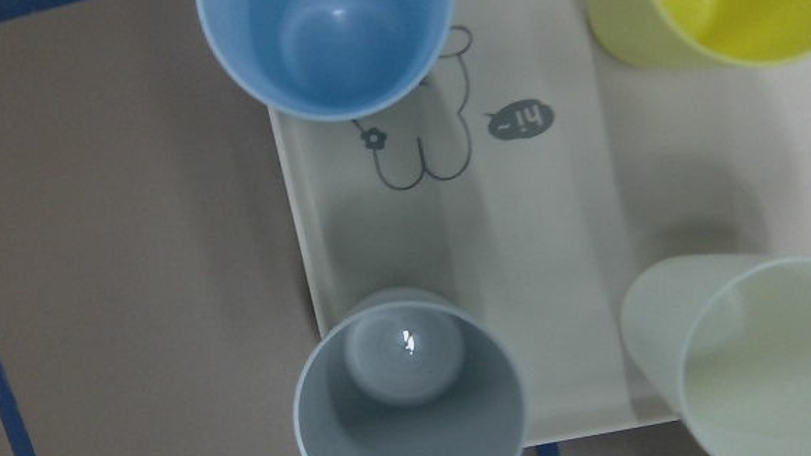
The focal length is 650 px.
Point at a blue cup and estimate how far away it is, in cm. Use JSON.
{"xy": [327, 24], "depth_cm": 26.8}
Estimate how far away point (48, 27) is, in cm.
27.3
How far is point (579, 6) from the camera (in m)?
0.269
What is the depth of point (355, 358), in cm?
29.3
